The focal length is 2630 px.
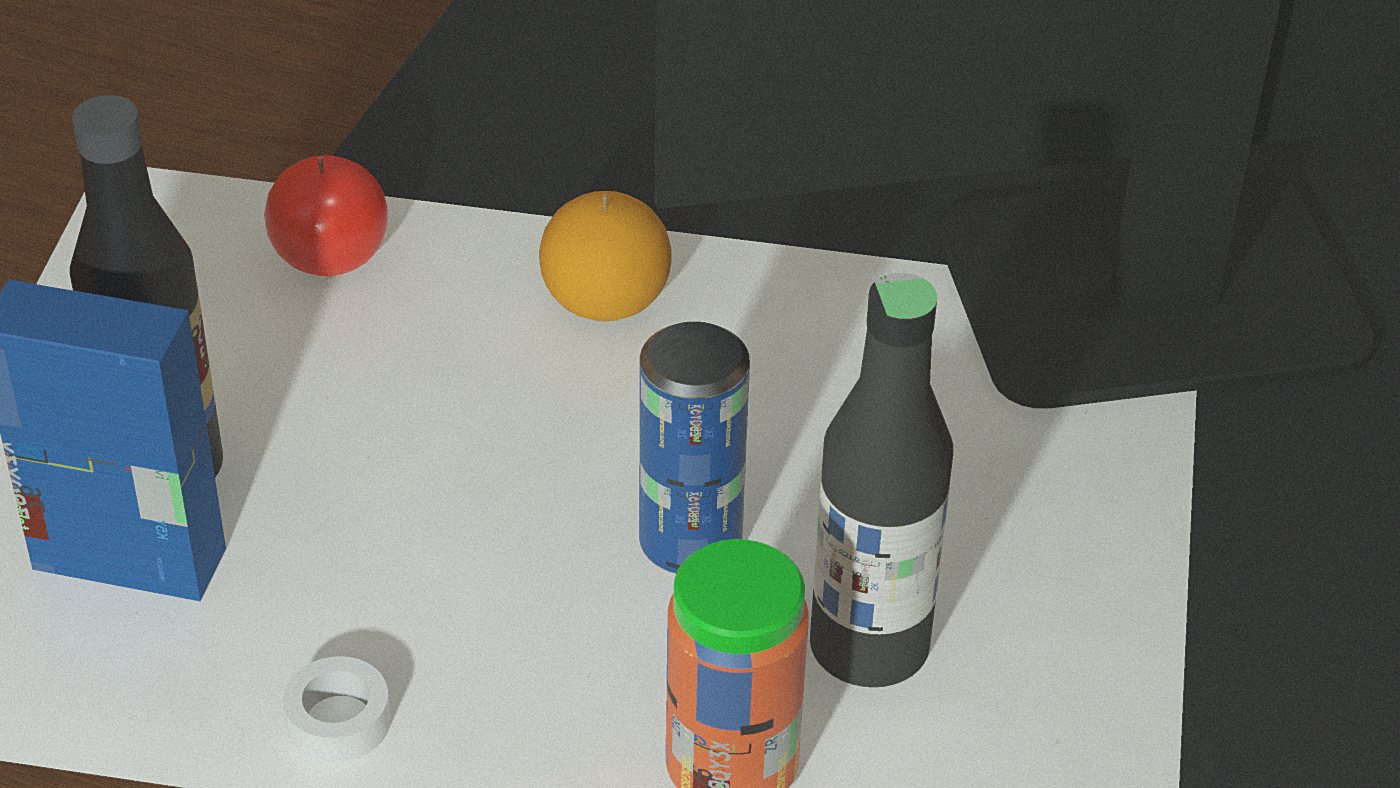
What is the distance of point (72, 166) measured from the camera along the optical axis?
8.279 feet

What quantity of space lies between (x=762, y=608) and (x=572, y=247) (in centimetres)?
34.3

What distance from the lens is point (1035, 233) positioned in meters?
1.520

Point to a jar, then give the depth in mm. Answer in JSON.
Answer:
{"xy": [735, 667], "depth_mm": 1153}

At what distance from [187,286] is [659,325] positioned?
293 millimetres

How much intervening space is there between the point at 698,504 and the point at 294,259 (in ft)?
1.024

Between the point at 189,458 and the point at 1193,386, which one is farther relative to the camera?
the point at 1193,386

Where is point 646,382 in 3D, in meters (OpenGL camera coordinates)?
(-0.026, 0.005, -1.257)

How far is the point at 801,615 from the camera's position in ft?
3.812

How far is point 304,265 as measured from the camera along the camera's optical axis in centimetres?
147.0

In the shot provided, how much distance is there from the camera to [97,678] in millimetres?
1283

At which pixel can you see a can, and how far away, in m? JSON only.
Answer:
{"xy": [691, 440], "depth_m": 1.265}

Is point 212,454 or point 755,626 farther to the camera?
point 212,454

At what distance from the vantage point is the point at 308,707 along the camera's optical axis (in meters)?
1.268

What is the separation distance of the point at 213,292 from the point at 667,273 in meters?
0.259

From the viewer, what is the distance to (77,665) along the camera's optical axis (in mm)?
1289

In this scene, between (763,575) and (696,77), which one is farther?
(696,77)

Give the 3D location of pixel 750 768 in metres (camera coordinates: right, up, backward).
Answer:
(0.023, -0.171, -1.203)

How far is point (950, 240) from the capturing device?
1.514m
